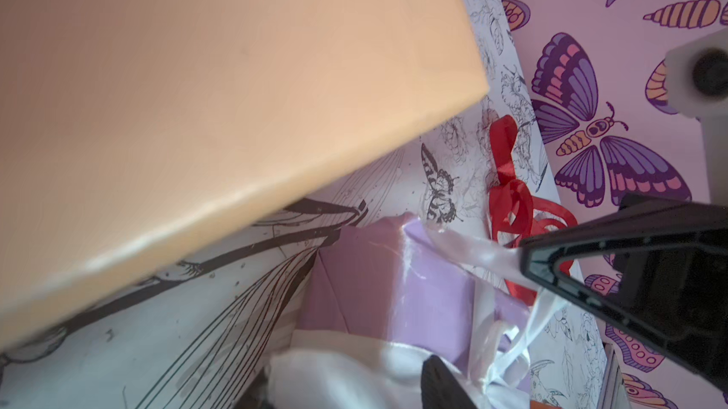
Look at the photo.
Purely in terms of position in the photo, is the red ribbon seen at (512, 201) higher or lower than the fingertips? higher
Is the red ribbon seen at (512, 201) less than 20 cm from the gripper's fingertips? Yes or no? no
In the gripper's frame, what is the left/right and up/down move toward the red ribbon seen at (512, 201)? right: 18.9 cm; down: 6.3 cm
